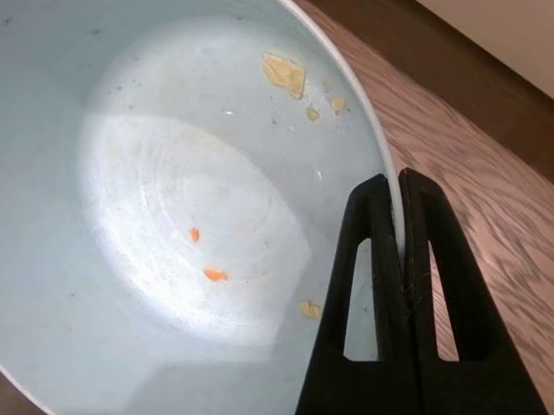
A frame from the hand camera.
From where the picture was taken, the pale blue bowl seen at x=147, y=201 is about 18.6 centimeters away.
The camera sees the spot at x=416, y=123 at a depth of 78.6 centimeters.
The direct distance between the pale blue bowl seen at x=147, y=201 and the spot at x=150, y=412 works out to 6.6 centimeters.
